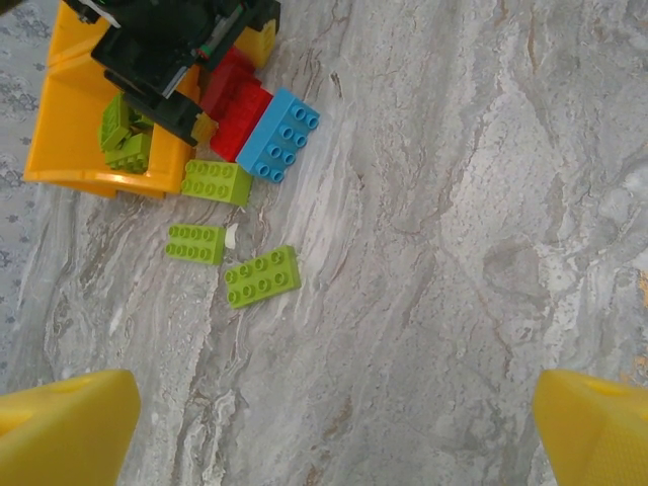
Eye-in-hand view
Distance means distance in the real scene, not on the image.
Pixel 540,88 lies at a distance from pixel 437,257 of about 0.11 m.
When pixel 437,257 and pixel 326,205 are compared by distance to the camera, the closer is pixel 437,257.
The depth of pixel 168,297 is 0.37 m.
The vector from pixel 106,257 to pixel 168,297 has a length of 0.12 m.
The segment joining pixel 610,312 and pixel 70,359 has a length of 0.51 m.
